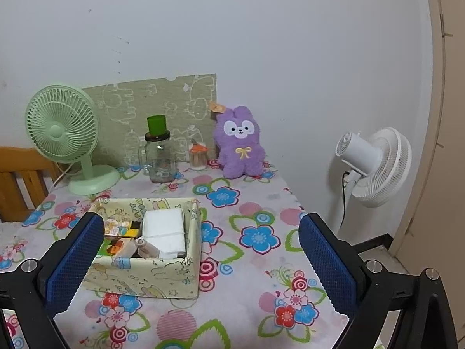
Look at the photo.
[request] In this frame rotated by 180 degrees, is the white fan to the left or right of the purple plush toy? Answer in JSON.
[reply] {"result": "left"}
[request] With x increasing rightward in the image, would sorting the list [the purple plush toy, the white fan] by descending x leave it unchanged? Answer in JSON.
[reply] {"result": "no"}
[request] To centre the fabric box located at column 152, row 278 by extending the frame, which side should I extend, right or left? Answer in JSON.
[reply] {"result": "left"}
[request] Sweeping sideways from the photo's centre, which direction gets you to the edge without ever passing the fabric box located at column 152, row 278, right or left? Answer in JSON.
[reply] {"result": "right"}
